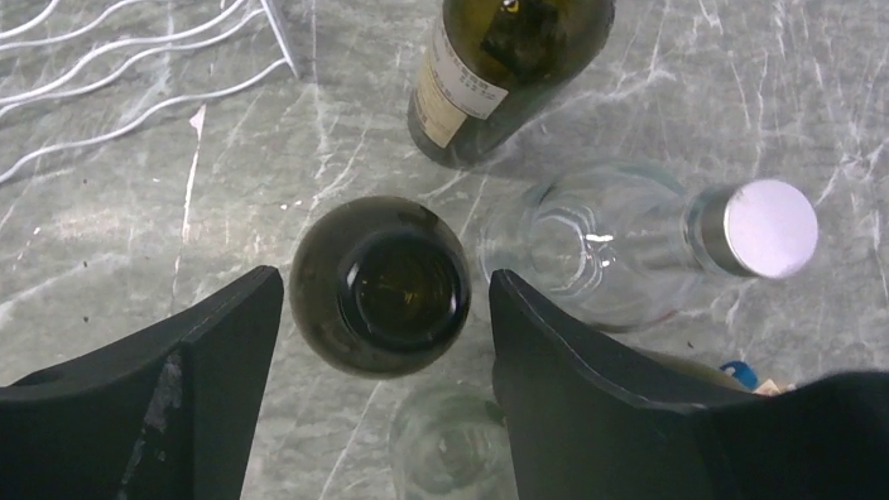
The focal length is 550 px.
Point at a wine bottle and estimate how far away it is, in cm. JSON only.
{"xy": [528, 8], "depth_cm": 21.0}
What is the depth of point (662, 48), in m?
0.444
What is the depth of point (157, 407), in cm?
7.7
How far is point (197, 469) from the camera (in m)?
0.091
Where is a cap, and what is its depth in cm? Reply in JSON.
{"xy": [759, 216], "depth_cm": 17.5}
